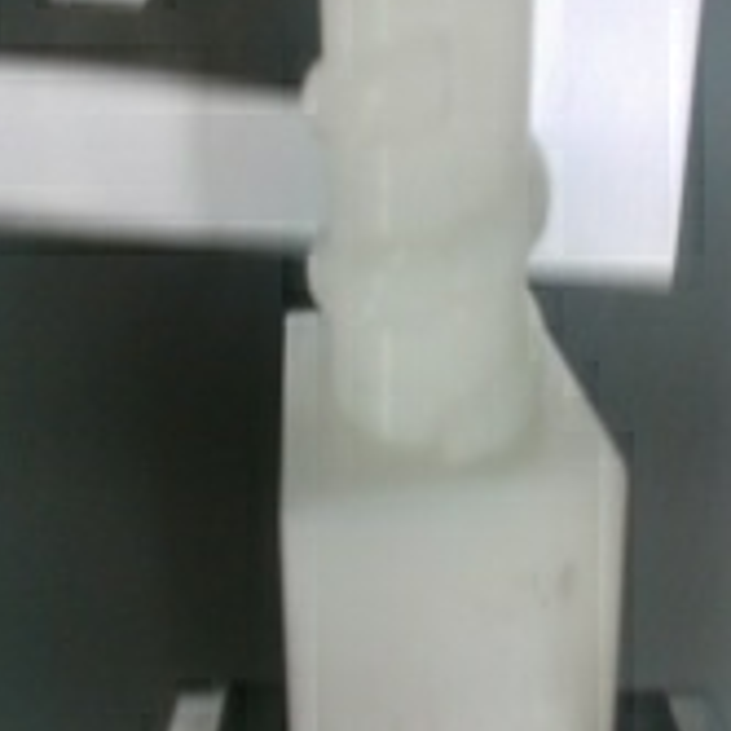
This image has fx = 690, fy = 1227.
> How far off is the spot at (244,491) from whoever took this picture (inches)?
4.1 inches.
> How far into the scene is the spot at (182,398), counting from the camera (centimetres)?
10.2 centimetres.
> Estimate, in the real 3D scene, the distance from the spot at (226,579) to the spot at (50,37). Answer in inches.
1.9 inches.
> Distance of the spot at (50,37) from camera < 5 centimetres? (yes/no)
No.
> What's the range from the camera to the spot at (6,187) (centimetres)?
9.8 centimetres.
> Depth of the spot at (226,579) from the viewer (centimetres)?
10.7 centimetres.
